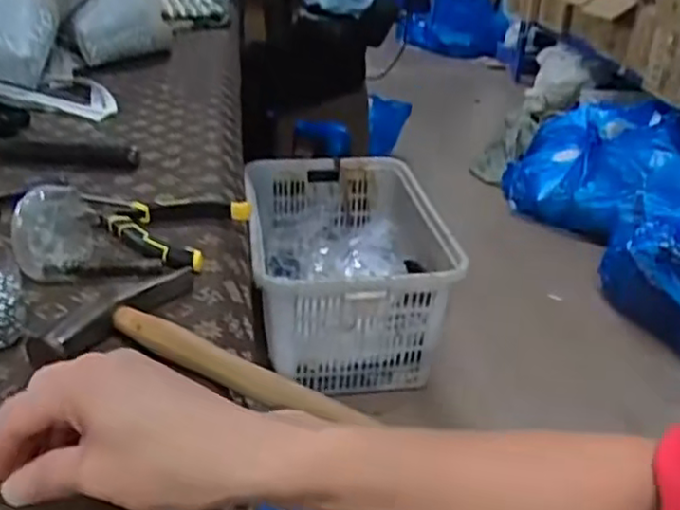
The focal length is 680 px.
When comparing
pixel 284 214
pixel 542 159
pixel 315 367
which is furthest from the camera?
pixel 542 159

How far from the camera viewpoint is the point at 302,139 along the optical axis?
211.4 centimetres

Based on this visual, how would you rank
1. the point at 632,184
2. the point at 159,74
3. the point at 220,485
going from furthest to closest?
the point at 632,184, the point at 159,74, the point at 220,485

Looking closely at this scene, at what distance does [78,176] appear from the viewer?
0.725 meters

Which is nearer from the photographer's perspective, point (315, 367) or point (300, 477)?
point (300, 477)

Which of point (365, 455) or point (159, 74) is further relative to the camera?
point (159, 74)

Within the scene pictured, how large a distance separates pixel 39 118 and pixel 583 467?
0.792 metres

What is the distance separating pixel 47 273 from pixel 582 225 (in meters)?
2.011

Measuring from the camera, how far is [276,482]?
1.004ft

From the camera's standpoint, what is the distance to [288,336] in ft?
4.656

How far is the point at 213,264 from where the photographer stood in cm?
58.9

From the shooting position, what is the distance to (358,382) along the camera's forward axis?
1.526m

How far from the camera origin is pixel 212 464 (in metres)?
0.301

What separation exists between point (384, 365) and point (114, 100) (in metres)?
0.856

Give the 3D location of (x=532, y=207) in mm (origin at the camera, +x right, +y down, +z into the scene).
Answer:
(659, -164, 2326)

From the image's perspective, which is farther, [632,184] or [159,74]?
[632,184]

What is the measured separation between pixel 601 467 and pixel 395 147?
7.671 ft

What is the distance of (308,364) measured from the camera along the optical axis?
147.4cm

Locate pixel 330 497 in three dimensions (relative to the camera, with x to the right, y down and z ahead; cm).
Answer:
(-0.4, 11.2, 31.3)

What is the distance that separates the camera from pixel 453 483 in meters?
0.318

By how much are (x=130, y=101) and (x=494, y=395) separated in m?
1.100

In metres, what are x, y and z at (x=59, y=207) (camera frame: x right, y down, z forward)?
(-0.223, -0.038, 0.545)

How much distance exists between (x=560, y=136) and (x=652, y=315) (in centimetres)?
100.9
